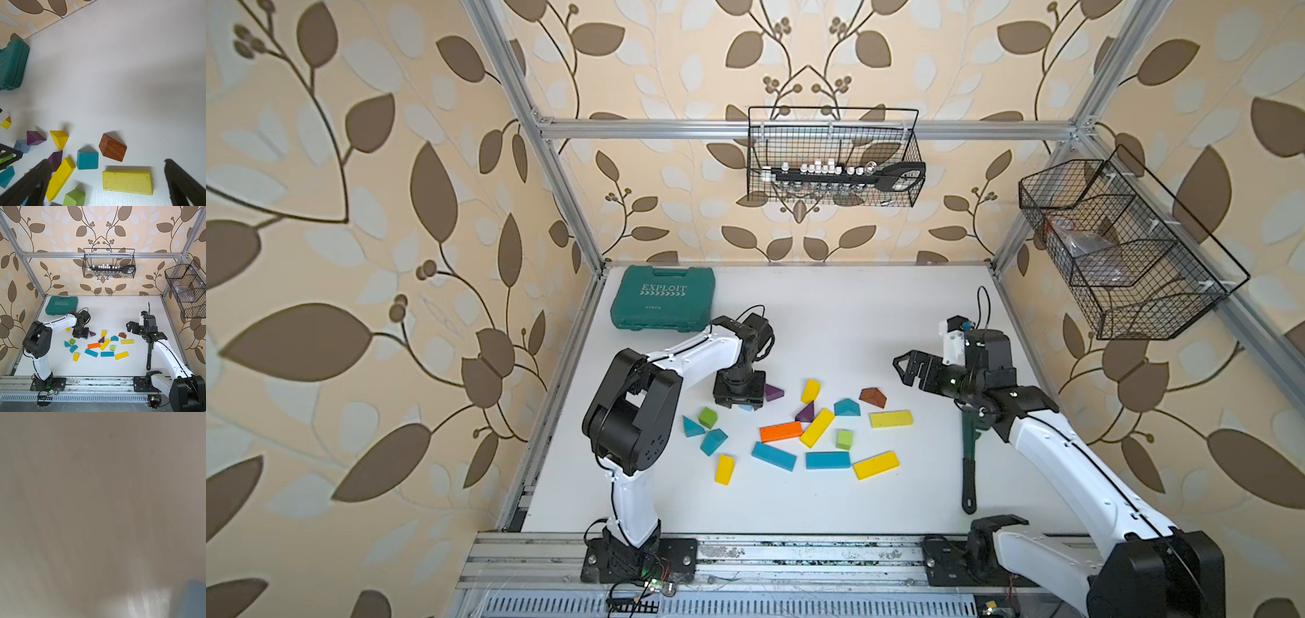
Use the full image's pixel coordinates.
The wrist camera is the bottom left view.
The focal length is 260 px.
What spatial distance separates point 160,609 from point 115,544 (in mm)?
31

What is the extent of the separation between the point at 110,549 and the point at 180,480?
3.5 cm

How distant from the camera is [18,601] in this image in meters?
0.118

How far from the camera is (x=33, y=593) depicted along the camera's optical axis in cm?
11.5

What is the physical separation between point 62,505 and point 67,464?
0.013 metres

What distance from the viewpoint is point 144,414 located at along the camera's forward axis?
0.081m

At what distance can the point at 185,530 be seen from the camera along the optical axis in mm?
88

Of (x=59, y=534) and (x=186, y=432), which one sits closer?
(x=186, y=432)

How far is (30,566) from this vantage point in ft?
0.362

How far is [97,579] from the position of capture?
10.4 centimetres

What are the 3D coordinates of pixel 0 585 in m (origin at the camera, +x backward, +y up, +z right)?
(-0.117, -0.026, -0.037)

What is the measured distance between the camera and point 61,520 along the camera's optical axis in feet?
0.329

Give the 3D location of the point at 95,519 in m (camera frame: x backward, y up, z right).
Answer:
(-0.096, -0.002, -0.002)

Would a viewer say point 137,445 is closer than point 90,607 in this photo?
Yes

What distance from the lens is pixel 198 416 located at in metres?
0.075

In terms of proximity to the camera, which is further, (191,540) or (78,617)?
(78,617)

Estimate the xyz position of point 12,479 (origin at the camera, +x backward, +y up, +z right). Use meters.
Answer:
(-0.100, 0.010, -0.026)

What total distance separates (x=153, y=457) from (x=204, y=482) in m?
0.017

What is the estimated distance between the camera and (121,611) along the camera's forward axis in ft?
0.348
